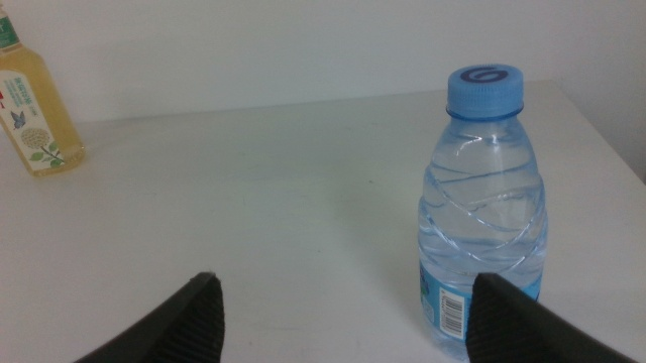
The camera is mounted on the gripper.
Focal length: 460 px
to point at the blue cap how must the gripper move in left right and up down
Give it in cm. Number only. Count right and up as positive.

+5.9, +4.3

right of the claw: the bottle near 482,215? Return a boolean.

True

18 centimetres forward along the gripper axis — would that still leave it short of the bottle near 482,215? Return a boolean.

False

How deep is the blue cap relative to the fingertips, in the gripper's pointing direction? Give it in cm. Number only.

8.7

